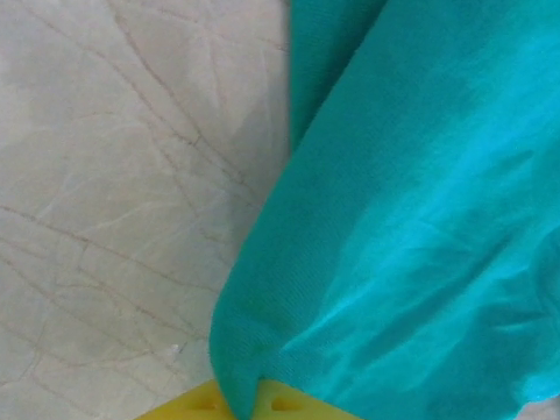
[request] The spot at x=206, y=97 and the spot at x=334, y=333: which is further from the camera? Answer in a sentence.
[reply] Of the two, the spot at x=206, y=97 and the spot at x=334, y=333, the farther is the spot at x=334, y=333.
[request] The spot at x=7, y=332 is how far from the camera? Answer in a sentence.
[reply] The camera sees the spot at x=7, y=332 at a depth of 8.8 centimetres.
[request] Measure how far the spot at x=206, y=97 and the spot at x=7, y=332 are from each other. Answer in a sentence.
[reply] Measured point to point, the spot at x=206, y=97 and the spot at x=7, y=332 are 6.3 centimetres apart.
